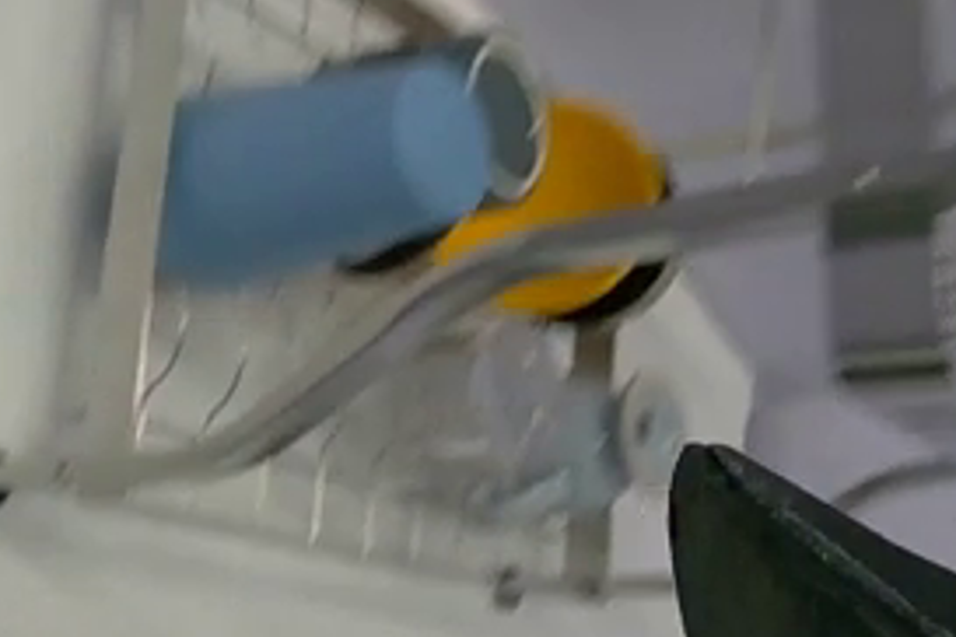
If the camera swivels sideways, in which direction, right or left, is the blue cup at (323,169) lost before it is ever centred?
right

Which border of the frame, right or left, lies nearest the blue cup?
left

